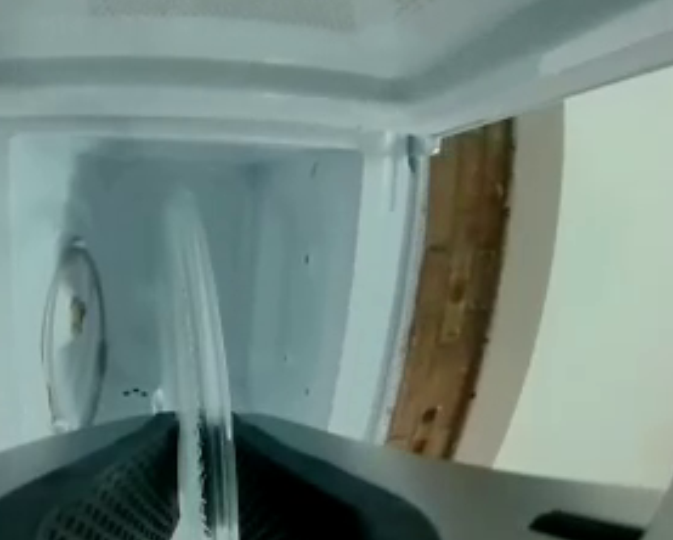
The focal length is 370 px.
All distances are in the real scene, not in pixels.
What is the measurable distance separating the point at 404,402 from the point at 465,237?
1.006ft

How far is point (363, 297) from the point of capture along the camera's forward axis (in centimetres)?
19.6

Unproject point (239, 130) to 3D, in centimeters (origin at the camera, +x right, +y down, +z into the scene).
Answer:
(-3.9, -6.1, 15.1)

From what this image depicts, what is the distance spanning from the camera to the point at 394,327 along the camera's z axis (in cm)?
20.0

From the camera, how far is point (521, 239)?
0.60m

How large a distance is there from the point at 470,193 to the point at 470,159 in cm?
5.7

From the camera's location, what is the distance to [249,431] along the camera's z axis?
3.70 inches

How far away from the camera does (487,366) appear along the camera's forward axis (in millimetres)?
650

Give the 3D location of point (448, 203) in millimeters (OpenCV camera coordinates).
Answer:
(187, -106, 640)

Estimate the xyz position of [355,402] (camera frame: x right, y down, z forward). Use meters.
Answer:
(0.013, 0.072, 0.207)

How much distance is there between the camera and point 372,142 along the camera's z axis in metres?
0.18

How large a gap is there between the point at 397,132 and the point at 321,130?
0.04 meters

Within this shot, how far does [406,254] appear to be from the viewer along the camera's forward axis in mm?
194

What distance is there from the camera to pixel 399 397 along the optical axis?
691 millimetres

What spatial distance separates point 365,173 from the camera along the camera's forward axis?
0.602 feet
